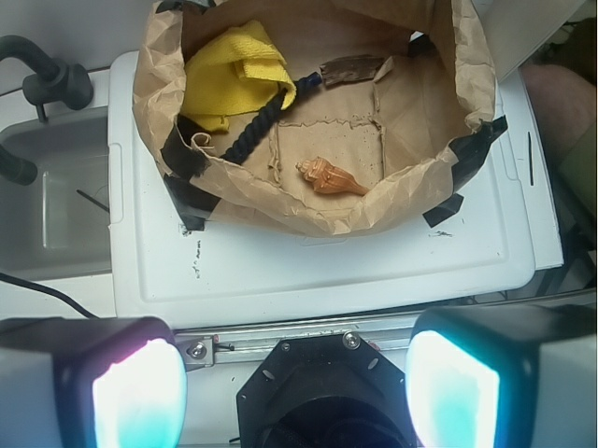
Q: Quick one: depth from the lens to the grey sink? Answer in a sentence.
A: The distance from the camera to the grey sink comes out to 384 mm.
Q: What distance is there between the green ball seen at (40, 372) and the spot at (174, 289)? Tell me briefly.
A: I can't see the green ball here.
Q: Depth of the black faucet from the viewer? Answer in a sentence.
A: The black faucet lies at roughly 294 mm from the camera.
